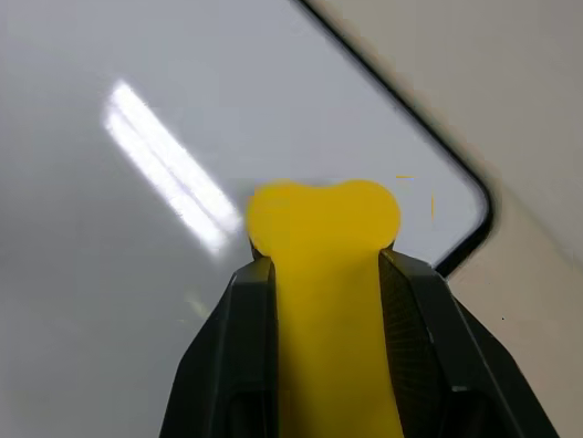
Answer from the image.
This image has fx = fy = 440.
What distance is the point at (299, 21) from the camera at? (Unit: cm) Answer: It's roughly 13.9 cm from the lens.
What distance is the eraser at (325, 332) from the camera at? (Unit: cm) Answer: It's roughly 9.6 cm from the lens.
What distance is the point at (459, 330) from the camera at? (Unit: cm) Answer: It's roughly 7.0 cm from the lens.
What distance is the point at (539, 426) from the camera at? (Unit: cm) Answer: It's roughly 6.0 cm from the lens.
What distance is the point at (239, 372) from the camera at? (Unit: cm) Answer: It's roughly 6.5 cm from the lens.
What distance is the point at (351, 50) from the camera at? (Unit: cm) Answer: It's roughly 13.9 cm from the lens.
